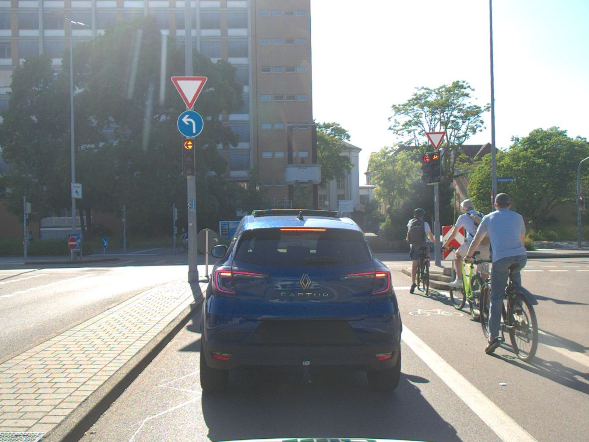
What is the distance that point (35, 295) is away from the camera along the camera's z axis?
42.7ft

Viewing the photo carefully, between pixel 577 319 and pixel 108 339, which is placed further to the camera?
pixel 577 319

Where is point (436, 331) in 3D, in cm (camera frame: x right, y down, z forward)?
(198, 147, 829)

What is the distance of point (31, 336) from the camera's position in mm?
7936

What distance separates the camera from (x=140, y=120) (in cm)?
5034

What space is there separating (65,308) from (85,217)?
58.9m

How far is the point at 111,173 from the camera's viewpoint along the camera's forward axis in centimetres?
4911

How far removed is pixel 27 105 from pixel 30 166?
6.89 meters

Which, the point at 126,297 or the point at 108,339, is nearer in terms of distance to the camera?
the point at 108,339

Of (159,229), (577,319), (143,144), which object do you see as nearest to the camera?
(577,319)

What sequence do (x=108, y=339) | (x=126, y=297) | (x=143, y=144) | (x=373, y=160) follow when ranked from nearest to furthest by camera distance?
(x=108, y=339)
(x=126, y=297)
(x=143, y=144)
(x=373, y=160)

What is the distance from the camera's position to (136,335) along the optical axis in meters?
7.35

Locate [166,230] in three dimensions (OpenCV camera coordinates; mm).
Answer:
(-13303, 893, 62029)

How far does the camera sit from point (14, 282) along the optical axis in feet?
56.5

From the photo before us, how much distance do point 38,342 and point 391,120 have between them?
6502 centimetres

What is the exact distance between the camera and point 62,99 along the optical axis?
50770 mm

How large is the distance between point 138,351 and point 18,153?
2004 inches

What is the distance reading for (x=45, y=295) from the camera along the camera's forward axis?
43.2 ft

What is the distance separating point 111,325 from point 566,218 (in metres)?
55.7

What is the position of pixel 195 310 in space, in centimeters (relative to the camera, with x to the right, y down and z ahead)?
(-159, 136, 955)

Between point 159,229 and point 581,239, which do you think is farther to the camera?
point 159,229

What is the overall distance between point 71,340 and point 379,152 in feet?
242

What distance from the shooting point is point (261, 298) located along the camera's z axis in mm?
4867
